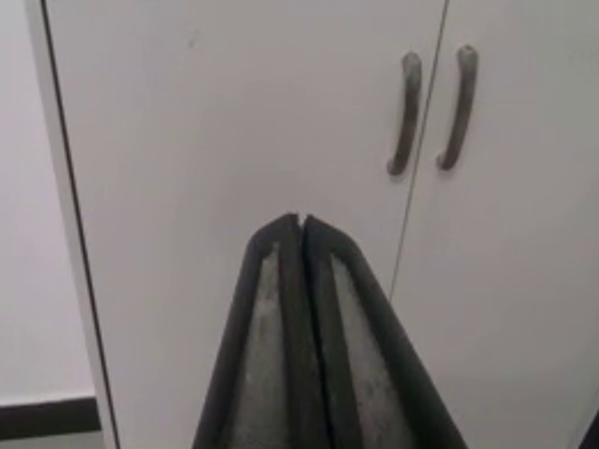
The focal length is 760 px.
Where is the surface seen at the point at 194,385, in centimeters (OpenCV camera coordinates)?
(-9.6, 14.5, 66.8)

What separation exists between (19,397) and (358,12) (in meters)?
0.812

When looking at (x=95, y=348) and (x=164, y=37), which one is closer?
(x=164, y=37)

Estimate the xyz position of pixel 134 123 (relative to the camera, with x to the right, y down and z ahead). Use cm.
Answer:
(-11.0, -6.7, 49.5)

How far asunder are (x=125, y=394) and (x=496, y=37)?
416mm

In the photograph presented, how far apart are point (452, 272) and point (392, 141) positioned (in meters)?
0.157

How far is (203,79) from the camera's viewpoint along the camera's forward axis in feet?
1.604

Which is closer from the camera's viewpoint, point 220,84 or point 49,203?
point 220,84

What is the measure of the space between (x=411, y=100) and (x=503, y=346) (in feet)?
1.050

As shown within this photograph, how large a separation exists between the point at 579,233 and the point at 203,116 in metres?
0.351

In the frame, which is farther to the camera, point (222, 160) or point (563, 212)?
point (563, 212)

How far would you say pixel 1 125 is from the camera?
2.617 ft

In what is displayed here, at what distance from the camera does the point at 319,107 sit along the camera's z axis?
52.4cm

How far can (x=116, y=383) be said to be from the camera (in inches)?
25.05

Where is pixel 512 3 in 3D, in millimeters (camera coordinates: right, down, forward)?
(137, -143, 512)

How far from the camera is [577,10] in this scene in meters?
0.528

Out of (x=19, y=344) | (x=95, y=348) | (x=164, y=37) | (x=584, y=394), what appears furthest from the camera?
(x=19, y=344)

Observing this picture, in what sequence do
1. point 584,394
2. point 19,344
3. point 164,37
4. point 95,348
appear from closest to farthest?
1. point 164,37
2. point 95,348
3. point 584,394
4. point 19,344

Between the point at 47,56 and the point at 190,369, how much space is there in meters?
0.313

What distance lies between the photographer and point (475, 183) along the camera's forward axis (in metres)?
0.600

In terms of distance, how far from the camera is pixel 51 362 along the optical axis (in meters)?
1.027

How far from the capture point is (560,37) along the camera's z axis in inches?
21.17

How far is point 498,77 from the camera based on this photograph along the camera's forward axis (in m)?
0.545
